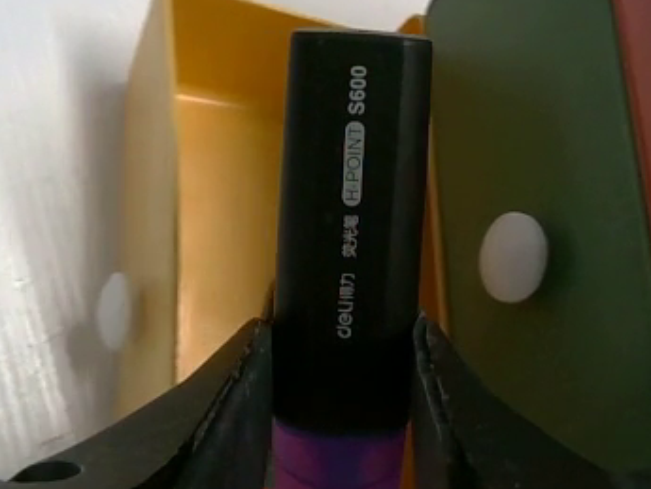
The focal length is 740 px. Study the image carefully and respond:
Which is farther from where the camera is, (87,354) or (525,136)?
(87,354)

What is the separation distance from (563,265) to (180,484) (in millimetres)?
113

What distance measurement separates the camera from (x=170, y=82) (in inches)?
7.75

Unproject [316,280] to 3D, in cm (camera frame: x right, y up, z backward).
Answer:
(-0.2, -0.6, -13.1)

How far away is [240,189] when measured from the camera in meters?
0.271

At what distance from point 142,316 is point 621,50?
13.6 cm

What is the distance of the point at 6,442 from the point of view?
0.714 feet

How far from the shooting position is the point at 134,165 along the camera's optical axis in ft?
0.774

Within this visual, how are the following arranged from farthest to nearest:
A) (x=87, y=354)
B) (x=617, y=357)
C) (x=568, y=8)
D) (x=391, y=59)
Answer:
(x=87, y=354)
(x=568, y=8)
(x=617, y=357)
(x=391, y=59)

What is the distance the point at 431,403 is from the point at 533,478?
0.029 m

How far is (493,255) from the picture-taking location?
0.573 ft

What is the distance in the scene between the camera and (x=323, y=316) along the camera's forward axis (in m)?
0.132

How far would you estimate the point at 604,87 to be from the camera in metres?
0.155

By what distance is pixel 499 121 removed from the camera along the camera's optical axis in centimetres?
18.9

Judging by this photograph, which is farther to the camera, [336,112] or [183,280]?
[183,280]

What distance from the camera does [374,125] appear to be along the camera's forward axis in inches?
4.95

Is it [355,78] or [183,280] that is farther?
[183,280]

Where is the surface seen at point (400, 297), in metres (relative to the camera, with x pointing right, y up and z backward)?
(0.014, -0.010, -0.134)

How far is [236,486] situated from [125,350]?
4.89 inches

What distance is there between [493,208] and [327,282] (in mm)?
72

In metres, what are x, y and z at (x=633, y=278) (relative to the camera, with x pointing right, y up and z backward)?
(0.061, -0.007, -0.143)

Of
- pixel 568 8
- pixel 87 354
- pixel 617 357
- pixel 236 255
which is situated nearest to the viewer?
pixel 617 357

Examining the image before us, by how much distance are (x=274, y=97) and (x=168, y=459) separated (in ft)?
0.688
